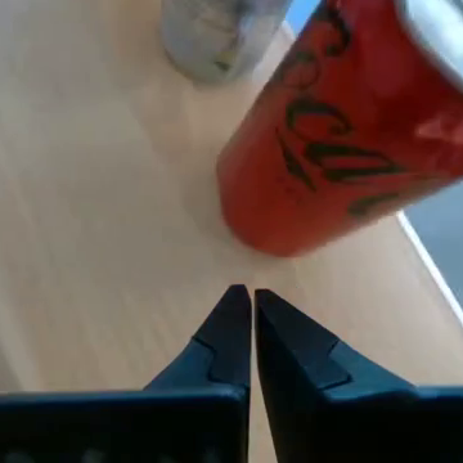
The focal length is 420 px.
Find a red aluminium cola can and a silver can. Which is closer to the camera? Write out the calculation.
Red aluminium cola can: pixel (414, 84), depth ~ 9.9 cm
Silver can: pixel (217, 31), depth ~ 17.9 cm
Compare the depths: 9.9 < 17.9
Closer: red aluminium cola can
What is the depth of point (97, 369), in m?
0.17
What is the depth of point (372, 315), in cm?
21.6
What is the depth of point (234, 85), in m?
0.23
